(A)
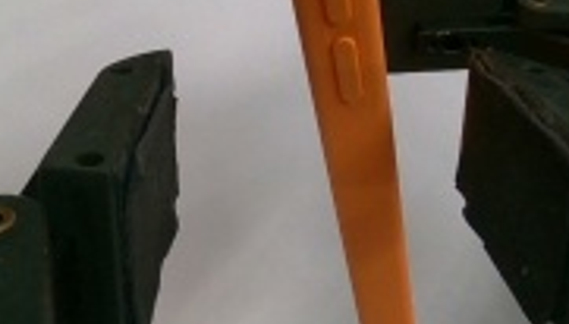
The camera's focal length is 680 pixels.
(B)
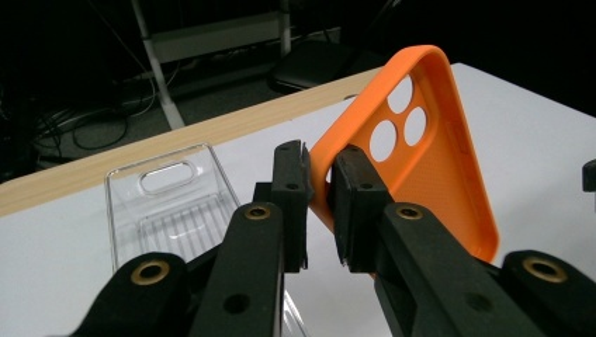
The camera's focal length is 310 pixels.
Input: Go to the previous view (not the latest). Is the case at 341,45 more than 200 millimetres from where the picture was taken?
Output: no
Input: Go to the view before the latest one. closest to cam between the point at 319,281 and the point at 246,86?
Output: the point at 319,281
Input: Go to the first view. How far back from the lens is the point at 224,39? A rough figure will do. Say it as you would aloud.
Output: three hundred thirty-one millimetres
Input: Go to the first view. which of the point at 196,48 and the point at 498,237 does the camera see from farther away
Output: the point at 196,48
